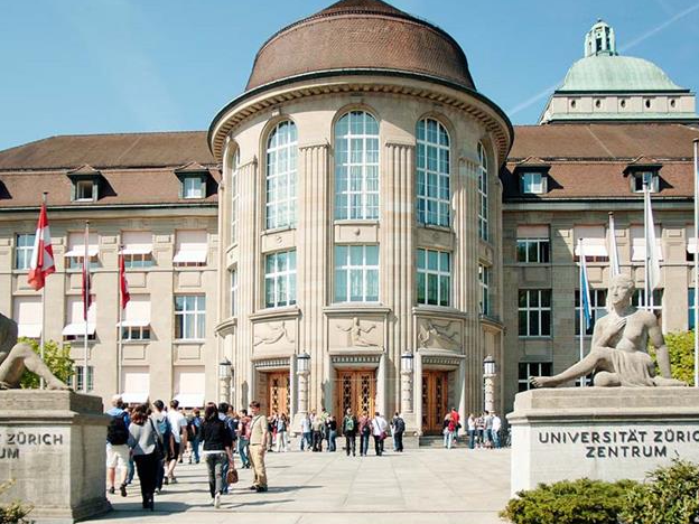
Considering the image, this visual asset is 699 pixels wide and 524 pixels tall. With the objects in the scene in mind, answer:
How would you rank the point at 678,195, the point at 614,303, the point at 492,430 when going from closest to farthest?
1. the point at 614,303
2. the point at 492,430
3. the point at 678,195

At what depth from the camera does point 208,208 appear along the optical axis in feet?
159

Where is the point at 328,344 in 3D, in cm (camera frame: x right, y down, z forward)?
(-83, 330, 3773)

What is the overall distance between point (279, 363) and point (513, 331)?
14565 mm

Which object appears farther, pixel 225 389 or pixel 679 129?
pixel 679 129

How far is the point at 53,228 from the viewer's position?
1947 inches

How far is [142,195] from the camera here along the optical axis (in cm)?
4981

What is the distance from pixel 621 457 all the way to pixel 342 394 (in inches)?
1004

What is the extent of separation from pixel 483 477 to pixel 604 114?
6413 cm

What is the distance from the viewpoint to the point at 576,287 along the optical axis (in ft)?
160

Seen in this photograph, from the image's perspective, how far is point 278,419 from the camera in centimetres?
3626

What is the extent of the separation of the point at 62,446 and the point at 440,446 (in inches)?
1016

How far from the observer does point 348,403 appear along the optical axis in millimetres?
38327

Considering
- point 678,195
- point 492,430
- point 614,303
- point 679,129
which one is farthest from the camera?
point 679,129

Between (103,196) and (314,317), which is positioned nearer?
(314,317)

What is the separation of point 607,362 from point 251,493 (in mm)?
7561

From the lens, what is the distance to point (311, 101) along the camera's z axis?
39589 mm

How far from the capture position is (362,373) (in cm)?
3829

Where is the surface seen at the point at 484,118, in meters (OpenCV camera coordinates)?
(6.06, -6.46, 42.55)

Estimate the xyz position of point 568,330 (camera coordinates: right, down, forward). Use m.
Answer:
(11.14, 3.51, 48.08)

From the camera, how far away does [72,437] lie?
1353 centimetres

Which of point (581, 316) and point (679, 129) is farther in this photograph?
point (679, 129)

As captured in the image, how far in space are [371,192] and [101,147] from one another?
23362mm
